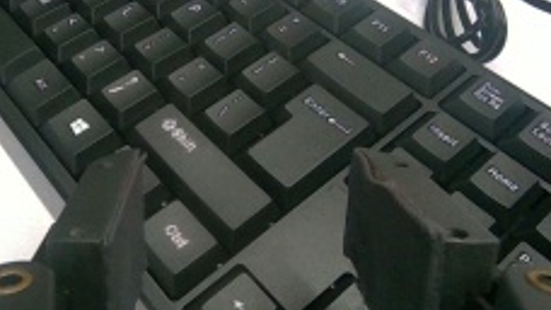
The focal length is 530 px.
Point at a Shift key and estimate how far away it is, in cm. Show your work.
Position in the image: (221, 192)
Opposite edges: (178, 198), (223, 154)
Span in pixels = sqrt((223 - 178)^2 + (198 - 154)^2) = 63 px
True span: about 1.8 cm
Distance = focal length * true span / span in pixels = 530 * 1.8 / 63 = 15.1 cm
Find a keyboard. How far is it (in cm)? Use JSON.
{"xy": [146, 30], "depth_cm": 18.2}
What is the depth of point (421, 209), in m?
0.076
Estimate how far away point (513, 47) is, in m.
0.199
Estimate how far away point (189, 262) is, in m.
0.131
